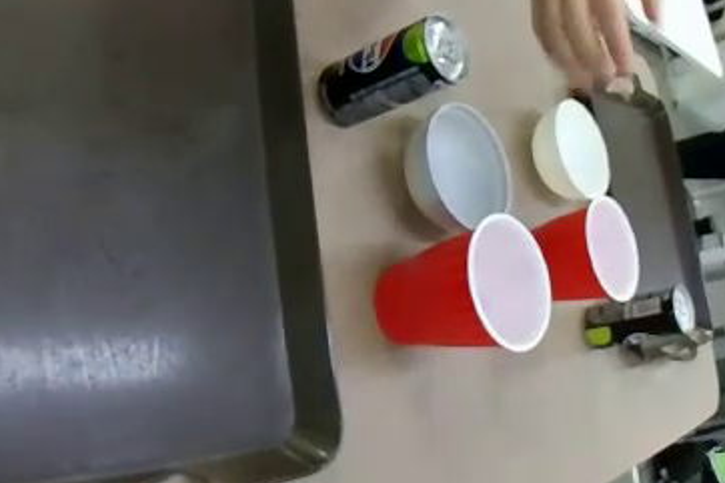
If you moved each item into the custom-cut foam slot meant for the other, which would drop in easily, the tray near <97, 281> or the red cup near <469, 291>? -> the red cup
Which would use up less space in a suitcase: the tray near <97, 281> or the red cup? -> the red cup
